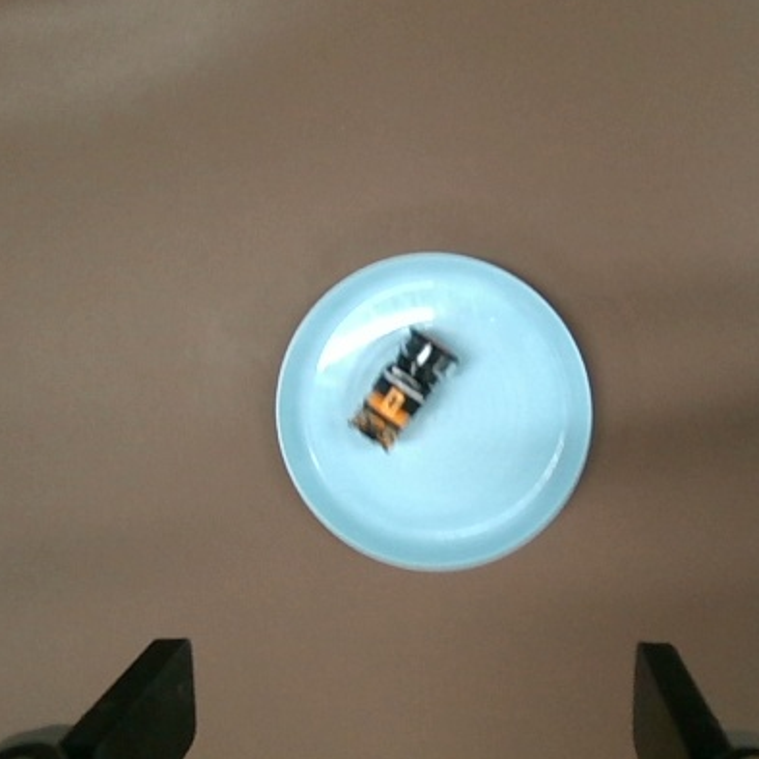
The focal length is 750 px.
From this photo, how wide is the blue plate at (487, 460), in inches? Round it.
About 7 inches.
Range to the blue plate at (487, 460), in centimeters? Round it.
About 45 centimeters.
